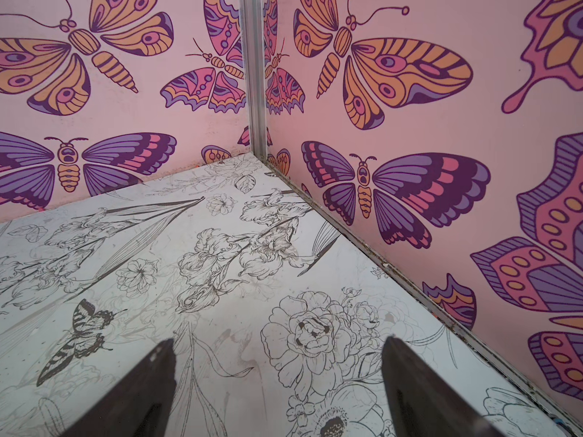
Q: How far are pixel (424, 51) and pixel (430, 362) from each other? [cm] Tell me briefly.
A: About 30.4 centimetres.
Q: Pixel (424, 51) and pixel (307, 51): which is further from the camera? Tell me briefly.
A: Looks like pixel (307, 51).
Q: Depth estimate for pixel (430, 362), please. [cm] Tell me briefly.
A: 26.3 centimetres.
